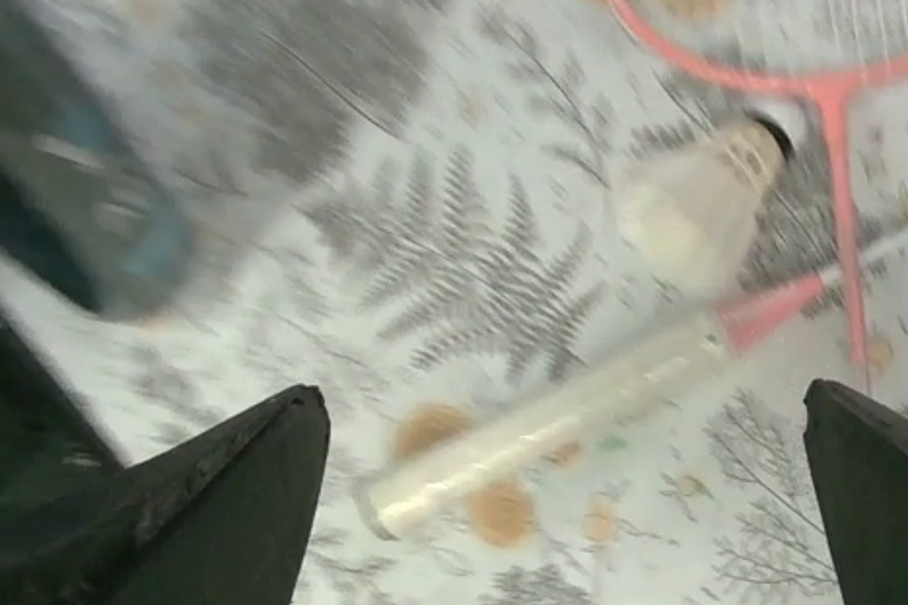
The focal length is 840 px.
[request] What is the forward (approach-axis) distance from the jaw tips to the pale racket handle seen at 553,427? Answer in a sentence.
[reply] In the gripper's forward direction, the gap from the tips to the pale racket handle seen at 553,427 measures 0.098 meters.
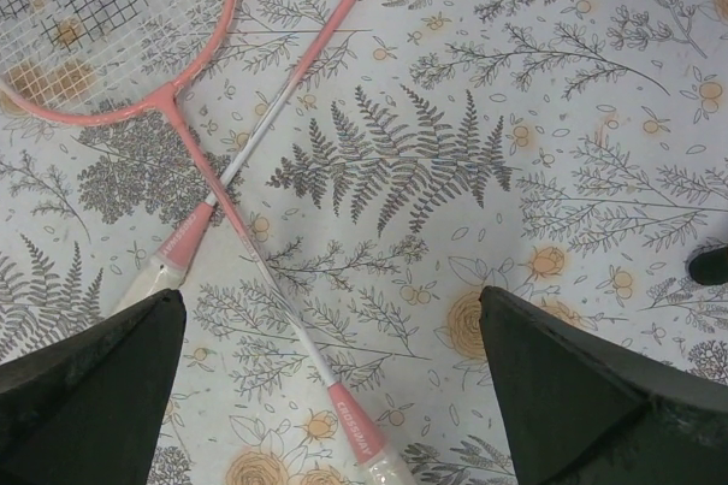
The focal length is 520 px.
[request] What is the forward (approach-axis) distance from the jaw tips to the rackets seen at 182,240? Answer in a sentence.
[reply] In the gripper's forward direction, the gap from the tips to the rackets seen at 182,240 measures 0.131 meters.
